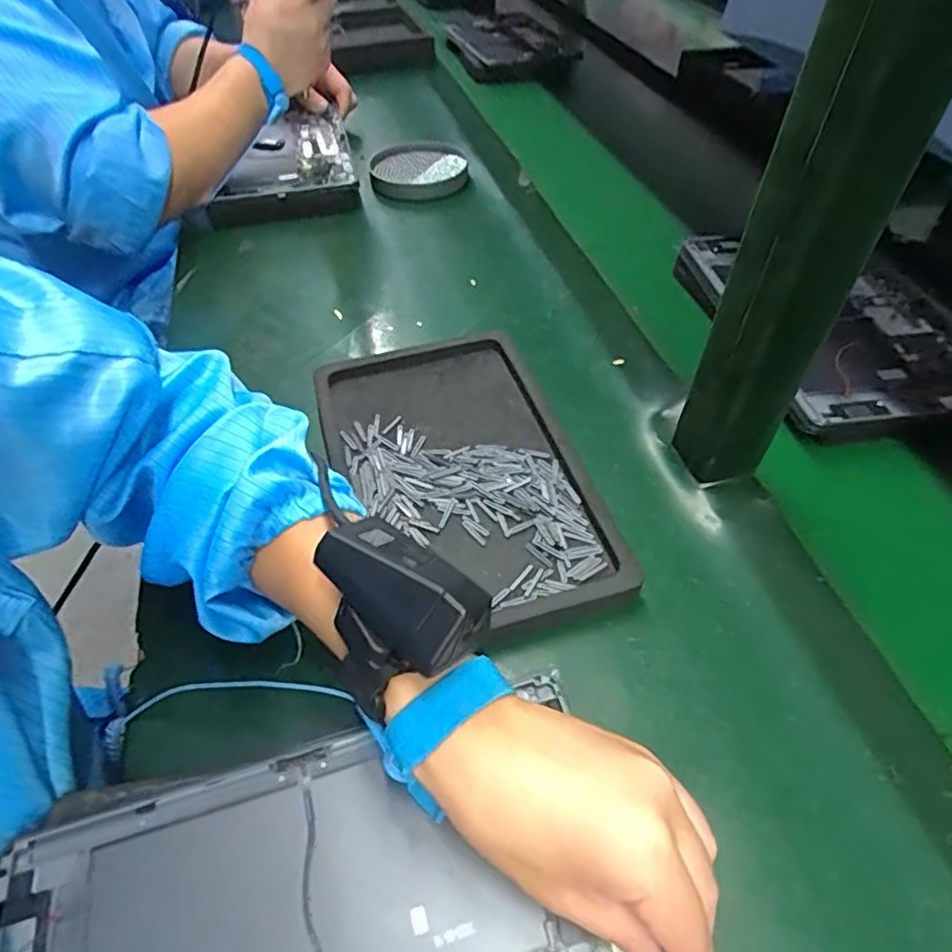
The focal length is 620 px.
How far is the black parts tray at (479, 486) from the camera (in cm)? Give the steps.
Edges: (388, 351), (548, 623)
Actual size ≈ 21.1 cm
Size in pixels = √((548 − 388)² + (623 − 351)²) = 316 px
Depth = focal length × actual size ÷ size in pixels = 620 × 21.1 ÷ 316 = 41.4 cm
